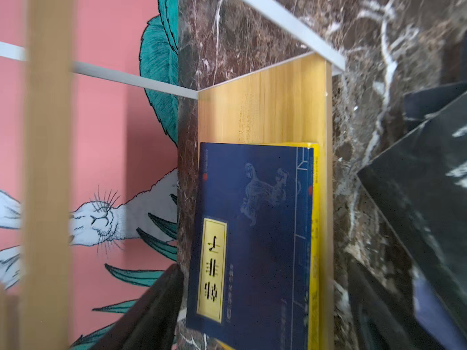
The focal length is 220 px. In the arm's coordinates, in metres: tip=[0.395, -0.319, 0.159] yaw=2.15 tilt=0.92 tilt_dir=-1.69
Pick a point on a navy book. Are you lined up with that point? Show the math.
Navy book: at (255, 231)
Where the gripper would land if lowered vertically: (377, 218)
Error right in the picture ~ -0.081 m
Error up in the picture ~ -0.011 m
Picture right, in the arm's axes = (cos(yaw), sin(yaw)) = (cos(2.15), sin(2.15)) = (-0.547, 0.837)
Picture up, in the arm's axes = (-sin(yaw), cos(yaw)) = (-0.837, -0.547)
Move = error right * picture right + error up * picture up = -0.081 * (-0.547, 0.837) + (-0.011) * (-0.837, -0.547) = (0.054, -0.062) m
Target = tip + move = (0.395, -0.319) + (0.054, -0.062) = (0.449, -0.381) m
Length of the move = sqrt(0.054**2 + (-0.062)**2) = 0.082 m
Lined up (within 0.02 m)? 0.082 >= 0.02, so no
